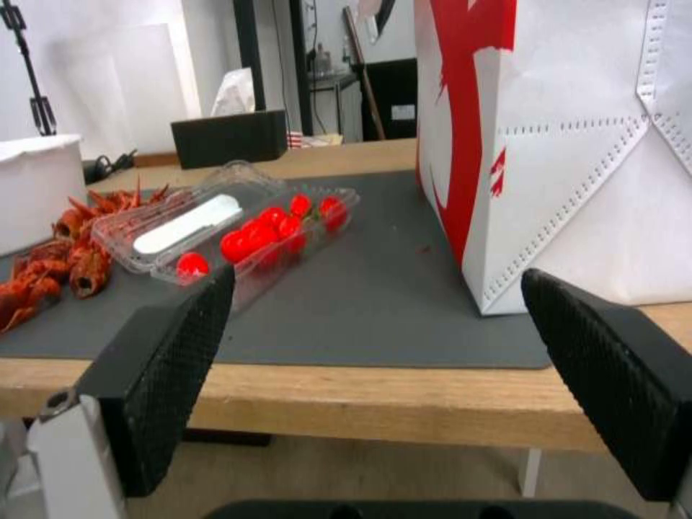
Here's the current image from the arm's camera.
the depth at the point at (512, 375)? Answer: about 21.0 cm
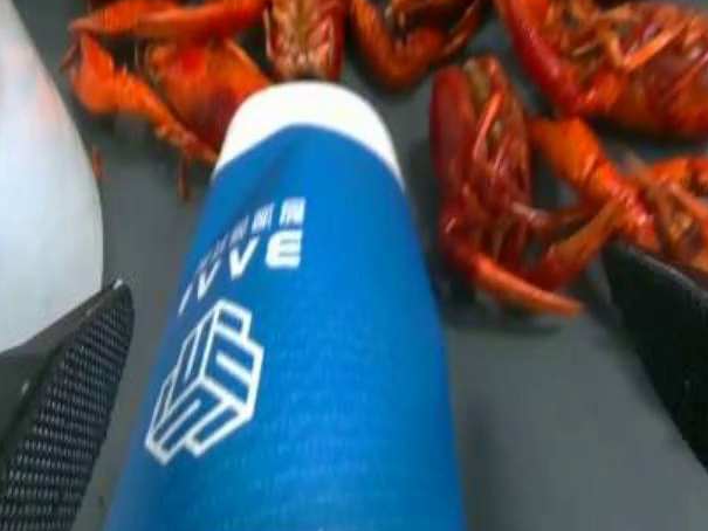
the depth at the point at (659, 347)? Answer: about 10.6 cm
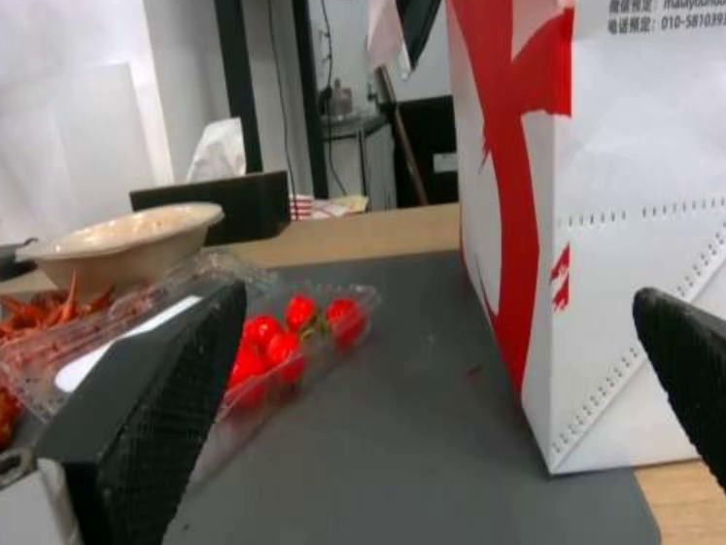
the depth at the bag @ (670, 169)? Answer: about 19.2 cm
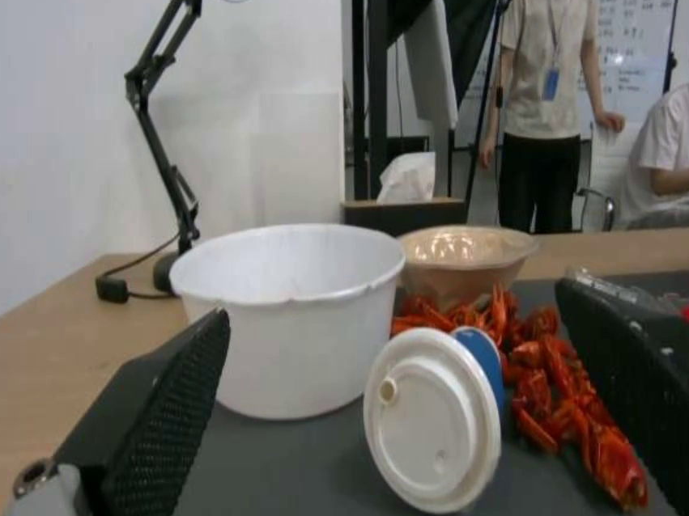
the depth at the lidded cup @ (439, 418)? Answer: about 22.3 cm
